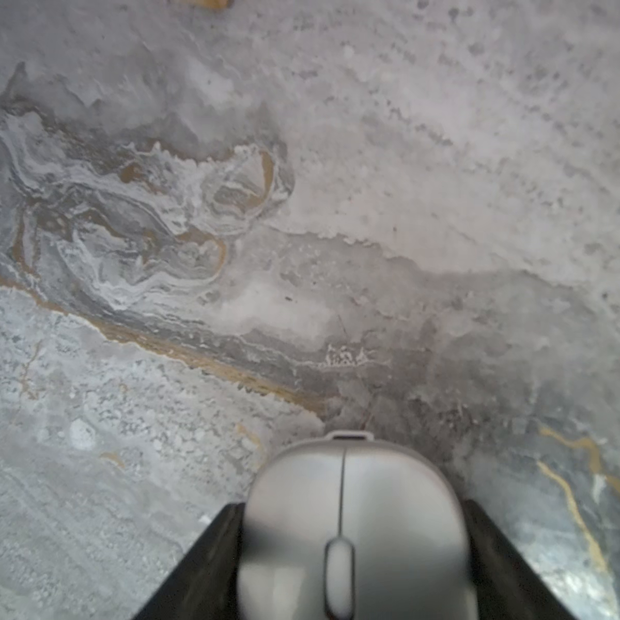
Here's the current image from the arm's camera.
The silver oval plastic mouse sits 0.021 m from the gripper's fingertips.
